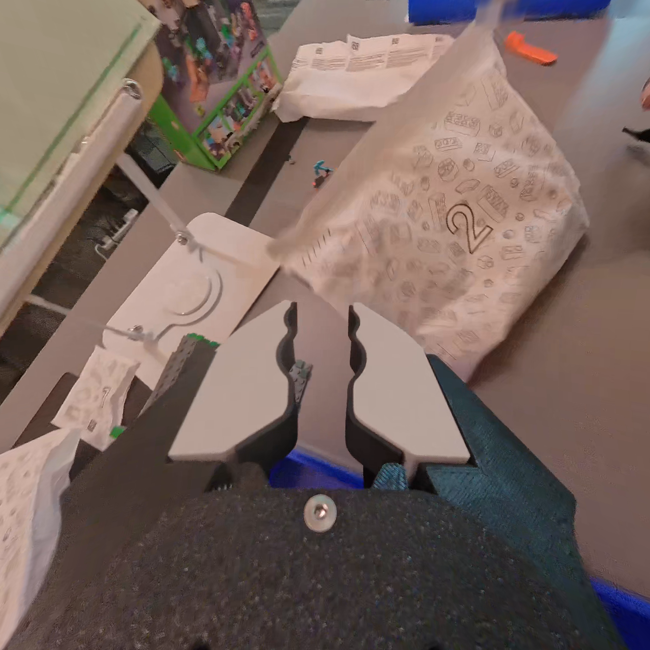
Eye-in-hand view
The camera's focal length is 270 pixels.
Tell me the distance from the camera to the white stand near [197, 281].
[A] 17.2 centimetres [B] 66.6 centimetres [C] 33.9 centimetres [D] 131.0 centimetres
[C] 33.9 centimetres
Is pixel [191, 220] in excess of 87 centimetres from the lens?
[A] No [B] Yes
[A] No
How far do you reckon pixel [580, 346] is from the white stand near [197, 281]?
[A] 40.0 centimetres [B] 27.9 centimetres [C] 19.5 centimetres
[A] 40.0 centimetres
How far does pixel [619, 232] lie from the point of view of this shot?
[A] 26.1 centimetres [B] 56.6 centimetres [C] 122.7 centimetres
[A] 26.1 centimetres
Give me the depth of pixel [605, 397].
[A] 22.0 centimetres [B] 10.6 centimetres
[A] 22.0 centimetres
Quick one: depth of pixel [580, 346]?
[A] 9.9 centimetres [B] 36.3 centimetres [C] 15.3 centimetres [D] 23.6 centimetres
[D] 23.6 centimetres
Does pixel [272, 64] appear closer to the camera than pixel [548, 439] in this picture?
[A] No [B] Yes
[A] No
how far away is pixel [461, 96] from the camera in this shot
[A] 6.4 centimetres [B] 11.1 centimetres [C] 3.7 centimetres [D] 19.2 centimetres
[D] 19.2 centimetres
